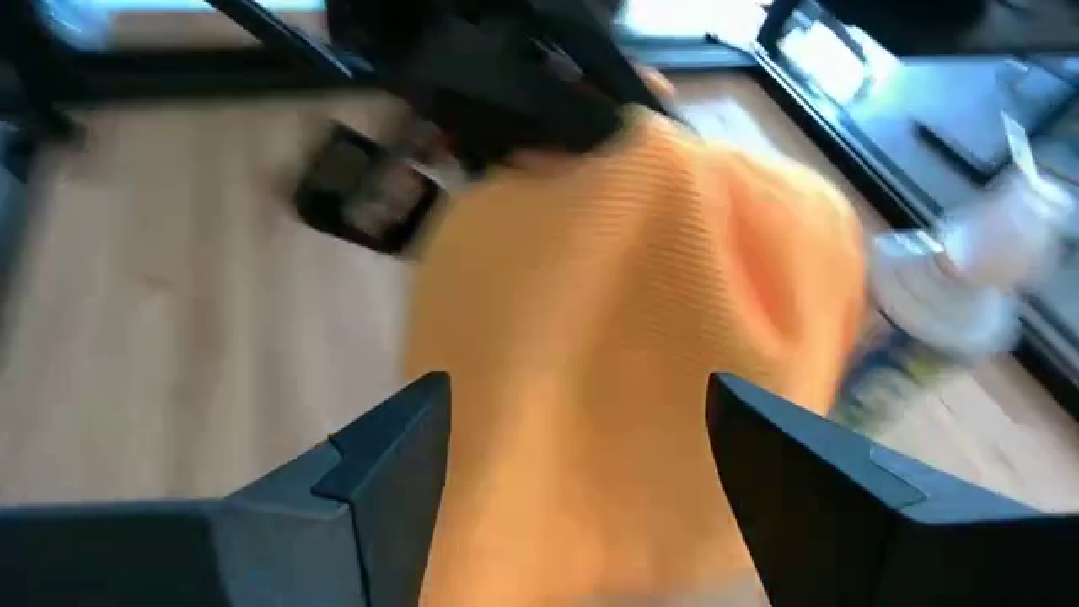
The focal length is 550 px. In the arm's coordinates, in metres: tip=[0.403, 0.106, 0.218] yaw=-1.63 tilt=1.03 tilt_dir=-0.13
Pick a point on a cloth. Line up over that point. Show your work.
Cloth: pixel (634, 272)
Going straight down, the gripper lands at: (510, 605)
Error right in the picture ~ 0.015 m
Error up in the picture ~ 0.044 m
Picture right, in the arm's axes = (cos(yaw), sin(yaw)) = (cos(-1.63), sin(-1.63)) = (-0.059, -0.998)
Picture up, in the arm's axes = (-sin(yaw), cos(yaw)) = (0.998, -0.059)
Move = error right * picture right + error up * picture up = 0.015 * (-0.059, -0.998) + 0.044 * (0.998, -0.059) = (0.043, -0.018) m
Goal = tip + move = (0.403, 0.106) + (0.043, -0.018) = (0.446, 0.088) m
Length of the move = sqrt(0.043**2 + (-0.018)**2) = 0.047 m
Lined up already (within 0.02 m)? 0.047 >= 0.02, so no
